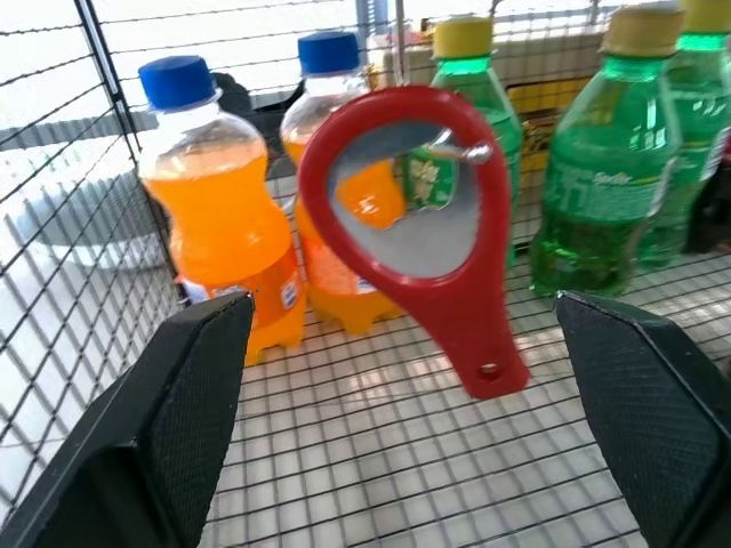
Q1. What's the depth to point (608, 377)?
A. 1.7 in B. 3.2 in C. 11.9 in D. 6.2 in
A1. B

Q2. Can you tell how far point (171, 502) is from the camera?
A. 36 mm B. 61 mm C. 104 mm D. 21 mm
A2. B

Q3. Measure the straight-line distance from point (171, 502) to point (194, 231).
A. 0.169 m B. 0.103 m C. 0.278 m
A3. A

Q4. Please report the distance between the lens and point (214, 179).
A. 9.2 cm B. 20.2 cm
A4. B

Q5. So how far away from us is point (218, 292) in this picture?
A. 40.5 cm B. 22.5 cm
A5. B

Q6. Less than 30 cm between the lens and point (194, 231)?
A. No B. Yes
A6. B

